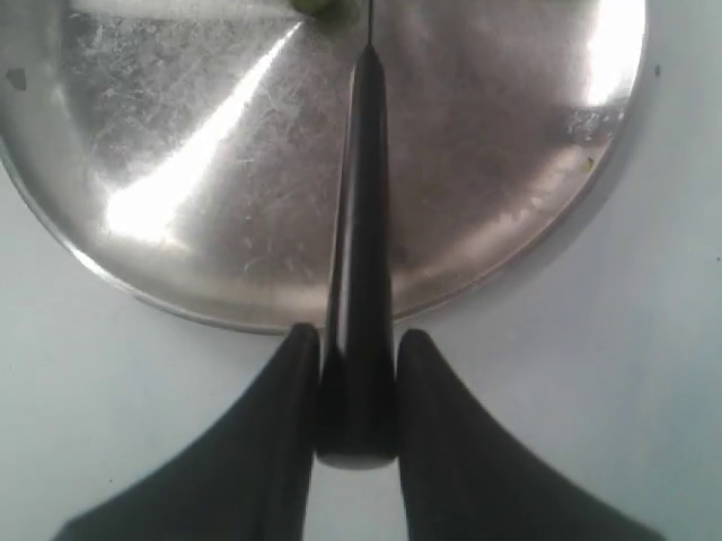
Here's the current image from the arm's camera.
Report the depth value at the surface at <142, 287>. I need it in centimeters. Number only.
22.4
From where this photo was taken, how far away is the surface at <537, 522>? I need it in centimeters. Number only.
6.6
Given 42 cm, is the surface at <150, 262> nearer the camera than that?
yes
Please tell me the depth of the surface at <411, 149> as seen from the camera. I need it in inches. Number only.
9.1
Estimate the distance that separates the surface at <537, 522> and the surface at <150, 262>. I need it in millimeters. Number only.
197
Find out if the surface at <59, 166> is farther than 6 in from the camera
yes
